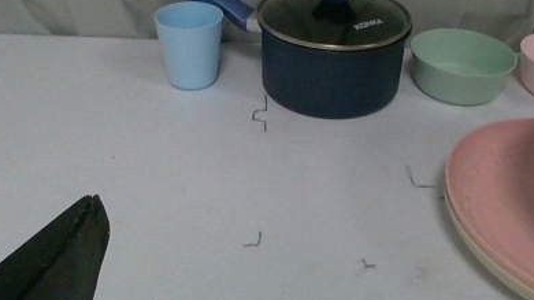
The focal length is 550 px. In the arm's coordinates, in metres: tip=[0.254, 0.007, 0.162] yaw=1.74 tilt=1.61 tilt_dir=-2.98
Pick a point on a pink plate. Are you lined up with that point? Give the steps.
Pink plate: at (508, 188)
Going straight down, the gripper lands: below the image
Gap right in the image ≈ 0.214 m
Gap up in the image ≈ 0.302 m
Image right, in the arm's axes = (cos(yaw), sin(yaw)) = (cos(1.74), sin(1.74)) = (-0.168, 0.986)
Image up, in the arm's axes = (-sin(yaw), cos(yaw)) = (-0.986, -0.168)
Move = gap right · image right + gap up · image up = 0.214 · (-0.168, 0.986) + 0.302 · (-0.986, -0.168) = (-0.334, 0.160) m
New position = tip + move = (0.254, 0.007) + (-0.334, 0.160) = (-0.080, 0.167) m
Length of the move = √((-0.334)² + 0.160²) = 0.370 m
Lined up (within 0.02 m)? 0.370 ≥ 0.02, so no
